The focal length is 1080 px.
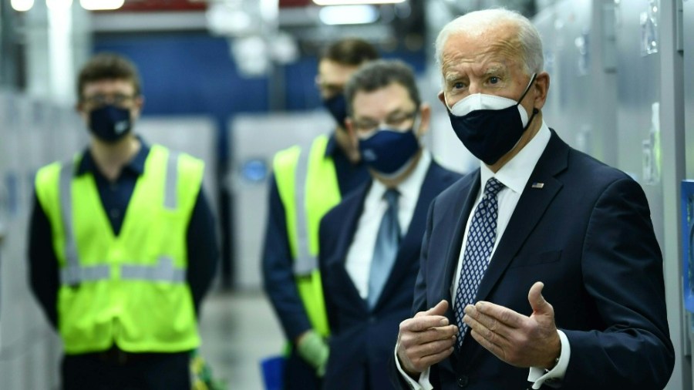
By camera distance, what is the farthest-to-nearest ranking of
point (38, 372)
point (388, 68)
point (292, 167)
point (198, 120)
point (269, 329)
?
point (198, 120)
point (269, 329)
point (38, 372)
point (292, 167)
point (388, 68)

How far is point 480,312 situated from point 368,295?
137 cm

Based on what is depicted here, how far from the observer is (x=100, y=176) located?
14.0ft

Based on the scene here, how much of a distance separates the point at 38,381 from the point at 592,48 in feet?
15.5

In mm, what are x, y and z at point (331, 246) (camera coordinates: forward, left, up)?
(3406, 50, -162)

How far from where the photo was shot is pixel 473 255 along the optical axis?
2219 mm

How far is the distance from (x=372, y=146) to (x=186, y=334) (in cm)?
127

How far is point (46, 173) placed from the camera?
14.3 ft

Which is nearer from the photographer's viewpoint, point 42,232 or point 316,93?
point 42,232

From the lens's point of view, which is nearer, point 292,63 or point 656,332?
point 656,332

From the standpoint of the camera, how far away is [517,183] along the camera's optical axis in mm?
2170

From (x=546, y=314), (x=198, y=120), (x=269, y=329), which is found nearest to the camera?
(x=546, y=314)

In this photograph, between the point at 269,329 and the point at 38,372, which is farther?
the point at 269,329

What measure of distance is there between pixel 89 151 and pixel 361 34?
40.4 ft

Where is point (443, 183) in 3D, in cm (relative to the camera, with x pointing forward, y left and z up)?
(331, -30, 3)

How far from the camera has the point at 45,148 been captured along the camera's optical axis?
712 cm

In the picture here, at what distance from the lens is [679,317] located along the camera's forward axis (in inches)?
100

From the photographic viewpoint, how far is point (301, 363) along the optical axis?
4.05 meters

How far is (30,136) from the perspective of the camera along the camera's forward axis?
21.7 ft

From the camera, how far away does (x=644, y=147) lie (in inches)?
112

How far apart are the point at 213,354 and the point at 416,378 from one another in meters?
8.32

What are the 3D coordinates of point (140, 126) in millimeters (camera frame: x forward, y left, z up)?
(15414, 2954, 977)

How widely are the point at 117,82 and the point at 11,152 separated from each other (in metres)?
1.97
